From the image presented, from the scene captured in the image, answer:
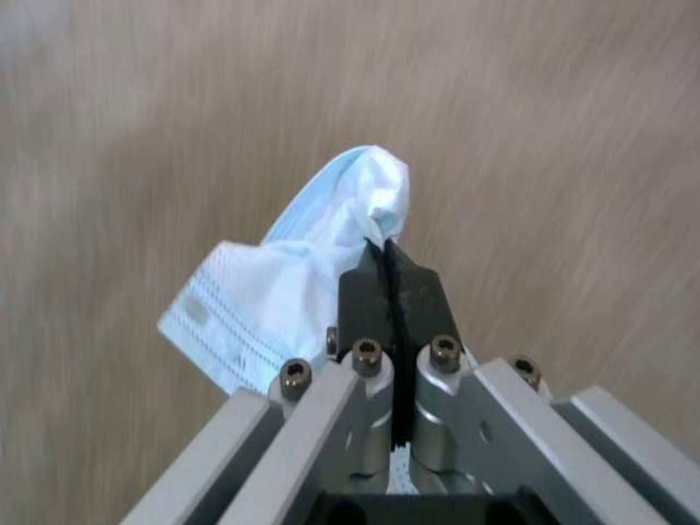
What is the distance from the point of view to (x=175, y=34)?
0.38 meters

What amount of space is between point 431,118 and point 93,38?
0.39m

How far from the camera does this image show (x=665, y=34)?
0.946ft

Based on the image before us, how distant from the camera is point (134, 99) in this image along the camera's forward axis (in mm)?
346

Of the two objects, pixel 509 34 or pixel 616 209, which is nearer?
pixel 616 209

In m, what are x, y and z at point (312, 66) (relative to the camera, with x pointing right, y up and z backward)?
(-0.034, 0.137, -0.332)

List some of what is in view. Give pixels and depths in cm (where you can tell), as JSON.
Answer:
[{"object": "pale blue face mask", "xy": [291, 284]}, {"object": "carpet", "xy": [547, 146], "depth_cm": 26.0}]

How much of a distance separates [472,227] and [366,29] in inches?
7.62

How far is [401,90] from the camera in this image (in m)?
0.30

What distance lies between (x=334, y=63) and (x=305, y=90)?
35 mm

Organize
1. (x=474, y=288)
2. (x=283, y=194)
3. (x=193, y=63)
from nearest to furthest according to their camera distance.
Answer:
(x=474, y=288) < (x=283, y=194) < (x=193, y=63)

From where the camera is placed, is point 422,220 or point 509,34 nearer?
point 422,220

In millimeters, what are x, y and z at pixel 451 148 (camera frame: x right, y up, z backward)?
(77, 65, -270)

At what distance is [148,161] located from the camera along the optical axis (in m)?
0.31

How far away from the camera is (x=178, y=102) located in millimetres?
336

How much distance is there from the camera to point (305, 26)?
14.04 inches

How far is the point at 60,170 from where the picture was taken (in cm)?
31.9

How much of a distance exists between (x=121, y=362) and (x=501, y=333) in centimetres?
24.4
